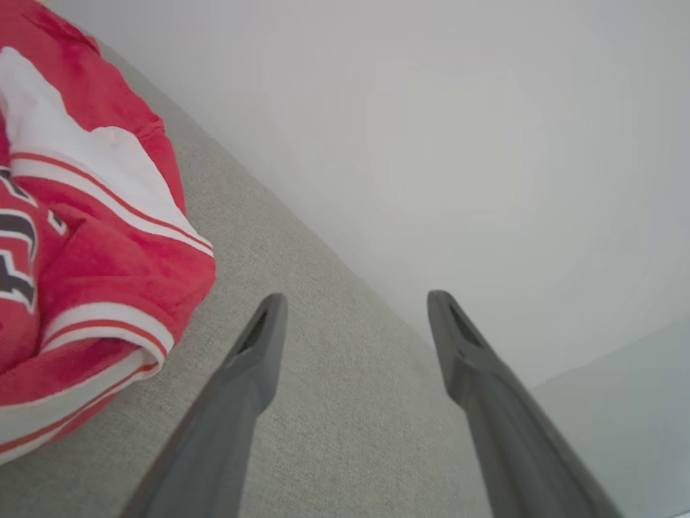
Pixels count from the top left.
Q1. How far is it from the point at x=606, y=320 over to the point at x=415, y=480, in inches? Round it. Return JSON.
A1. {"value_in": 24}

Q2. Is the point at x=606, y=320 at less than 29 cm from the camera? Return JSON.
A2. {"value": false}

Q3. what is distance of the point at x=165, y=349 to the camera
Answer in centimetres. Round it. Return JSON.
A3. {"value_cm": 17}

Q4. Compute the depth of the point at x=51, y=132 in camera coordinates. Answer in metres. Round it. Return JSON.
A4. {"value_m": 0.18}

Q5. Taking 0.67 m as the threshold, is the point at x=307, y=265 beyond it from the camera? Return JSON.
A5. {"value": false}

